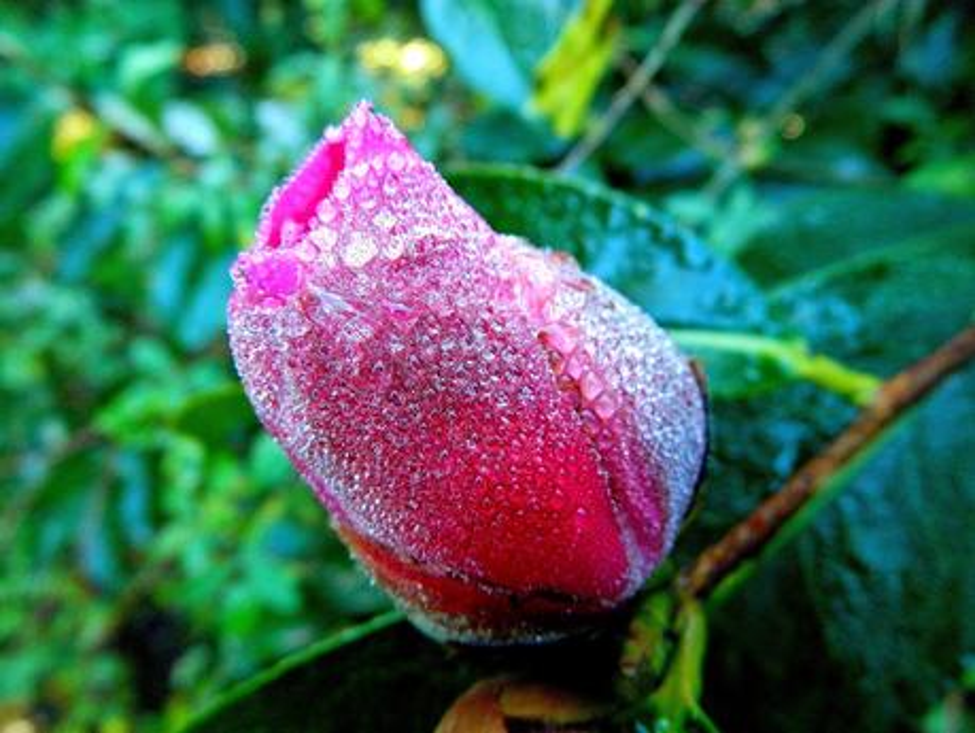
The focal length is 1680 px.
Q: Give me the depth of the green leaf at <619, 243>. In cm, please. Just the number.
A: 13.6
